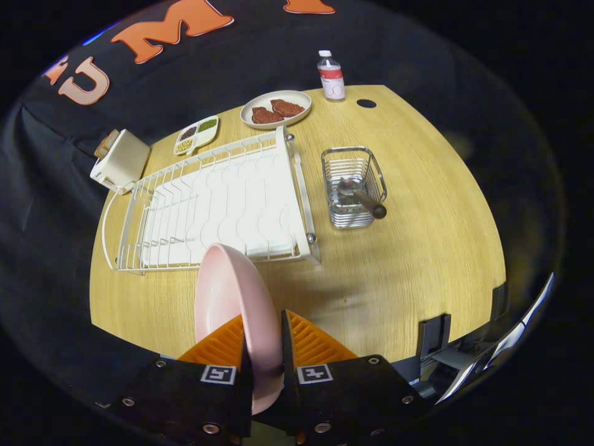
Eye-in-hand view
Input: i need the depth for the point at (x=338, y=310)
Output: 25.8 centimeters
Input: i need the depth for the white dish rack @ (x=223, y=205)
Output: 36.8 centimeters
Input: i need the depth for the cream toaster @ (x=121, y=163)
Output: 40.3 centimeters
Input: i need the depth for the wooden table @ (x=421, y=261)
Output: 26.3 centimeters
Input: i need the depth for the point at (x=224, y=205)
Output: 36.7 centimeters
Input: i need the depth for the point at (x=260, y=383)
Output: 7.4 centimeters
